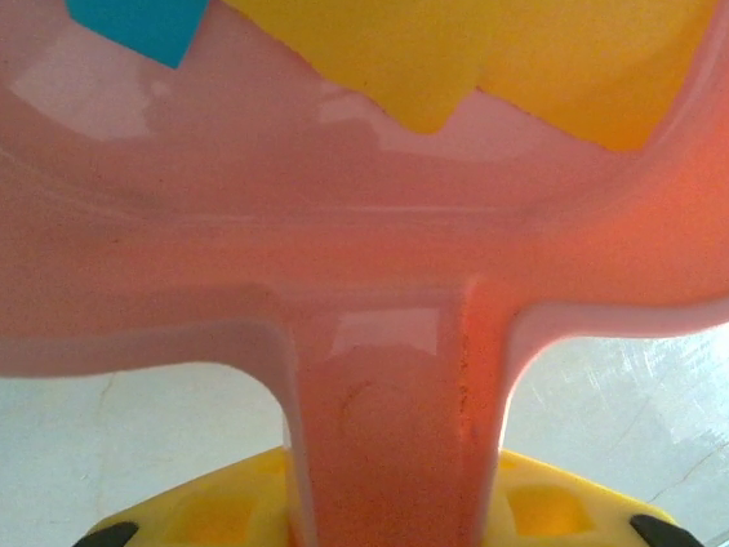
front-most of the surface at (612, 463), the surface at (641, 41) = surface at (641, 41)
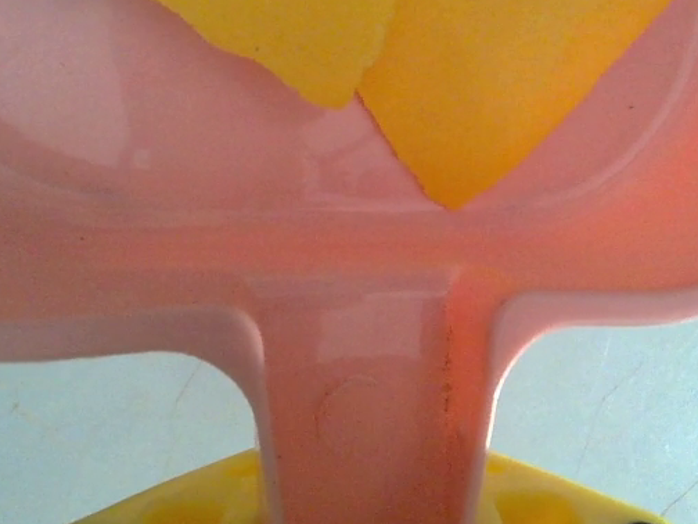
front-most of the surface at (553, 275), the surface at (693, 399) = surface at (553, 275)
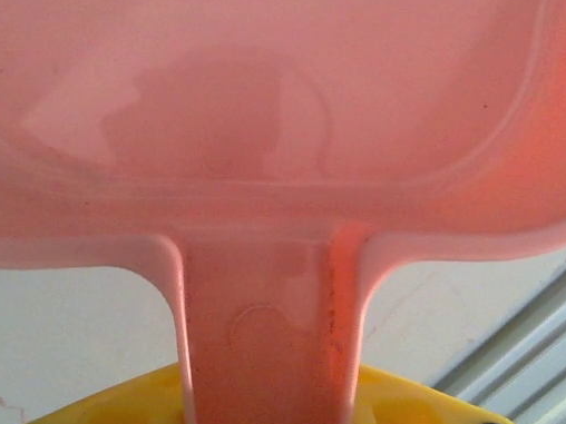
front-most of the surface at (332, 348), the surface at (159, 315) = surface at (332, 348)
